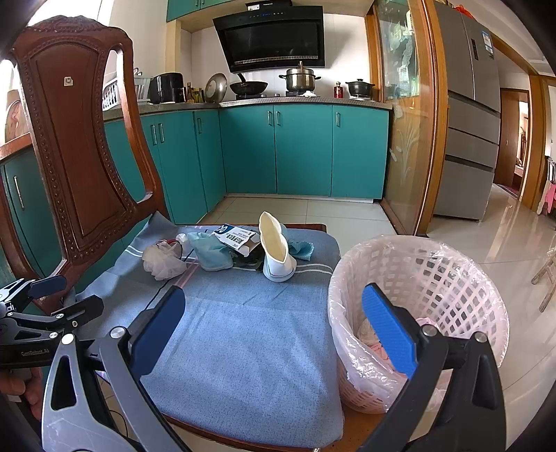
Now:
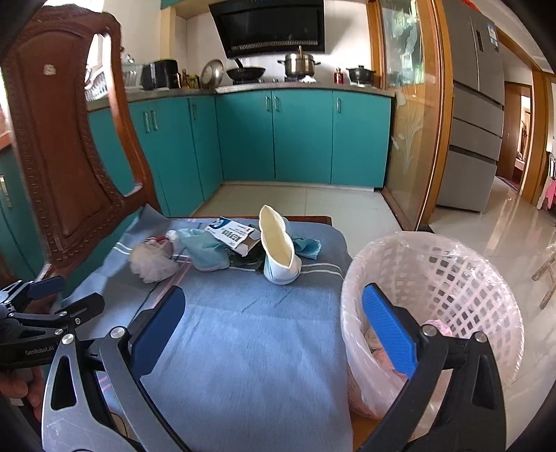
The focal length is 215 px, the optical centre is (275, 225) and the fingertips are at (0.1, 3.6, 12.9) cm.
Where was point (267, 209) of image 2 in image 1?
[266, 215]
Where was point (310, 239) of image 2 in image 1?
[304, 242]
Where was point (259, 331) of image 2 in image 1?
[258, 321]
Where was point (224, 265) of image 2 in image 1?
[228, 265]
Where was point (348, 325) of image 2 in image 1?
[334, 311]
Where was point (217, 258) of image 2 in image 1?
[222, 259]
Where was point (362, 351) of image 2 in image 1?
[345, 331]
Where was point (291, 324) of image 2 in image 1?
[286, 314]
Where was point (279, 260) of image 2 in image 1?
[275, 257]
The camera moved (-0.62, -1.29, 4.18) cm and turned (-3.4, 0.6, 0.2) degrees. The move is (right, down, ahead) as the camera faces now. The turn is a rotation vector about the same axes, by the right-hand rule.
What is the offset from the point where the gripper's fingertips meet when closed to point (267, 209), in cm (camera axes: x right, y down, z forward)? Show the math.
In image 1: (266, 215)
Lens distortion: small
Without the rotation = (266, 215) rotated by (3.4, -0.6, -0.2) degrees = (264, 202)
Shift in y = 202 - 209 = -7 px, too small to triangulate
Depth by eye ≈ 26.4 cm
Right of the camera = (x - centre x) * depth / focal length = (267 - 275) * 26.4 / 215 = -1.0 cm
Down from the camera = (y - centre y) * depth / focal length = (209 - 225) * 26.4 / 215 = -2.0 cm
Offset = (right, down, depth) - fingertips = (-1.0, -2.0, 26.4) - (0.1, 3.6, 12.9) = (-1.1, -5.6, 13.5) cm
Between the fingers? no
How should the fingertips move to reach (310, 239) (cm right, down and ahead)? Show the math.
In image 1: (304, 242)
Lens distortion: small
Without the rotation = (304, 242) rotated by (3.4, -0.6, -0.2) degrees = (302, 229)
Shift in y = 229 - 239 = -10 px
Pixels from centre = 229 - 225 = 4 px
Depth = (focal length * move down - pixels from centre * move ahead) / shift = (215 * (-1.29) - 4 * 4.18) / (-10) = (-277.35 - 16.72) / (-10) = -294.07 / (-10) = 29.4 cm
Right of the camera = (x - centre x) * depth / focal length = (310 - 275) * 29.4 / 215 = 4.8 cm
Down from the camera = (y - centre y) * depth / focal length = (239 - 225) * 29.4 / 215 = 1.9 cm
Offset = (right, down, depth) - fingertips = (4.8, 1.9, 29.4) - (0.1, 3.6, 12.9) = (4.7, -1.7, 16.5) cm
Between the fingers? no
